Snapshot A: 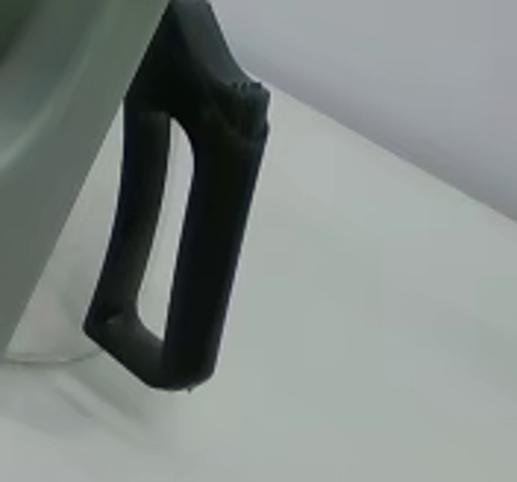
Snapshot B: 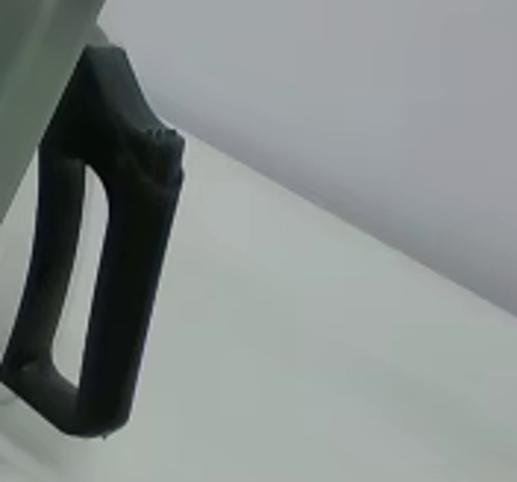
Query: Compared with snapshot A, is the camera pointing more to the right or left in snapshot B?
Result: right
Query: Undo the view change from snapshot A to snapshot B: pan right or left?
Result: left
